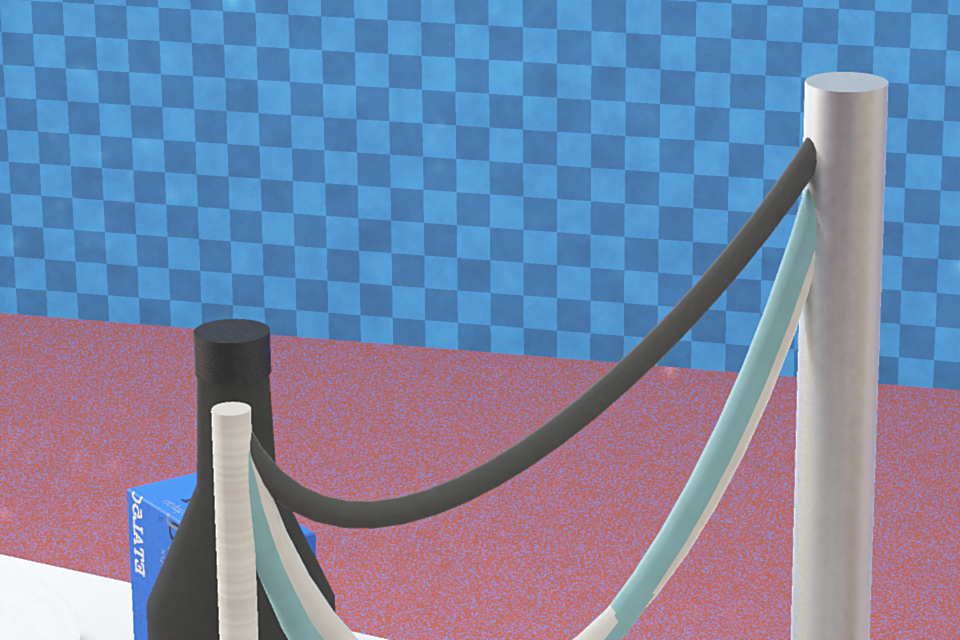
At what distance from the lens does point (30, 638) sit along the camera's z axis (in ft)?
5.480

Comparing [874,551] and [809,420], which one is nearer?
[809,420]

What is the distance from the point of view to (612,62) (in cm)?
459.7

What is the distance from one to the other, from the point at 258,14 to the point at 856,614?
12.175 ft

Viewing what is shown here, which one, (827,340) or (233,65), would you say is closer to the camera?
(827,340)

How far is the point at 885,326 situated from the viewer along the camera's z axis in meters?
4.612

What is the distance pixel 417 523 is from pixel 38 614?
8.058ft

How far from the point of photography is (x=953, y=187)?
452.2 cm

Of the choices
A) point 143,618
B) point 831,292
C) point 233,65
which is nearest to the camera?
point 831,292

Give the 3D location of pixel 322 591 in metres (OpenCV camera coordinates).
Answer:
(-0.063, 0.108, 1.269)

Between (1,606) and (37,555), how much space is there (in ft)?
7.749

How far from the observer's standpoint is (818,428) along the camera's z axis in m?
1.055

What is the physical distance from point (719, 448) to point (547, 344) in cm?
371.3

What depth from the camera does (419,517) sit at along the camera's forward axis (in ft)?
3.316

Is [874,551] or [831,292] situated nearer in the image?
[831,292]

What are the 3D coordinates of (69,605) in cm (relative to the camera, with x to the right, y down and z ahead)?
(-21.8, 15.2, 169.1)

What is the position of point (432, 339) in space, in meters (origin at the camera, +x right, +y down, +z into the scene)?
(-0.072, 0.029, 4.806)

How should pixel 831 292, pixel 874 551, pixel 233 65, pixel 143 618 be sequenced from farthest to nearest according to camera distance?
pixel 233 65 > pixel 874 551 > pixel 143 618 > pixel 831 292

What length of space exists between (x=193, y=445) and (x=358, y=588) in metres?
0.564

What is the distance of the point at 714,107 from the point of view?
15.019 ft

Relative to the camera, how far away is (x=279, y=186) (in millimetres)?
4795

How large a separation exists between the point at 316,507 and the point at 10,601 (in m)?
0.751

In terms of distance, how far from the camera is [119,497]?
13.897 ft
